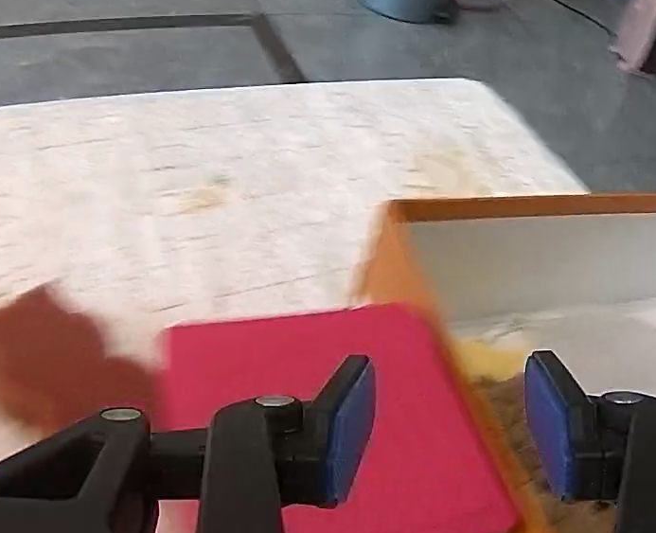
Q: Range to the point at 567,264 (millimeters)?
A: 445 mm.
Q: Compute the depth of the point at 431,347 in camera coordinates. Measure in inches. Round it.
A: 12 in.
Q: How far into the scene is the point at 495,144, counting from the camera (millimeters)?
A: 636 mm.
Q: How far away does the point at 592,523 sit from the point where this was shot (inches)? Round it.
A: 13 in.
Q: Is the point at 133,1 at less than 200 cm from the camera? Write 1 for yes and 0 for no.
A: 1
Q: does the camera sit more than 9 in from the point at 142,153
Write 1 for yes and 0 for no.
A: 1
